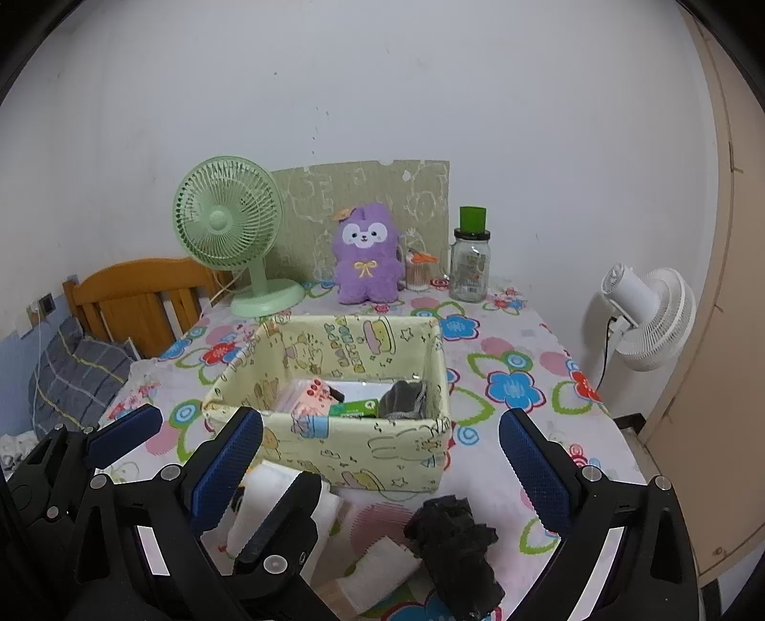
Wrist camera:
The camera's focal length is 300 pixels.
width of the purple plush toy at (367,273) - 12cm.
nearer item, the green desk fan at (227,206) vs the purple plush toy at (367,273) - The green desk fan.
the wooden headboard at (128,307) camera range - 73cm.
real distance the green desk fan at (227,206) to the wooden headboard at (128,307) - 69cm.
